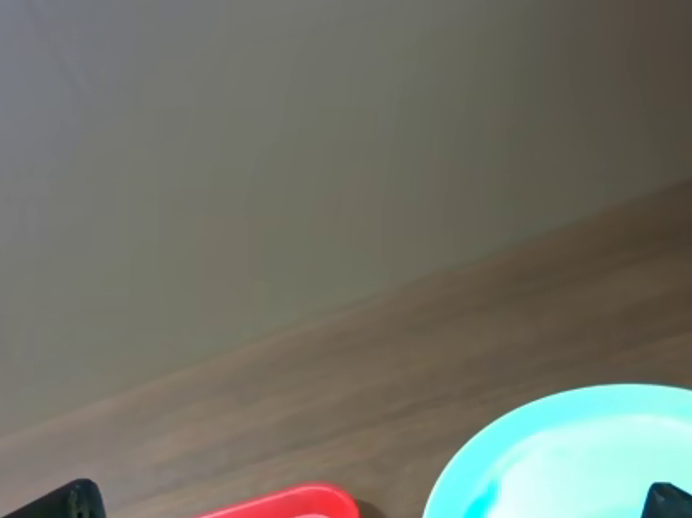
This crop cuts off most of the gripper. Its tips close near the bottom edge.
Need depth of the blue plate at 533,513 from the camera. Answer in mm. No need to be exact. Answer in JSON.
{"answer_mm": 291}

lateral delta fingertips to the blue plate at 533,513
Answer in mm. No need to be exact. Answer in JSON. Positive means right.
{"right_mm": 83}

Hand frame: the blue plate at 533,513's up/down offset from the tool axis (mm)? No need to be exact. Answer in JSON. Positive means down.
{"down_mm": 150}

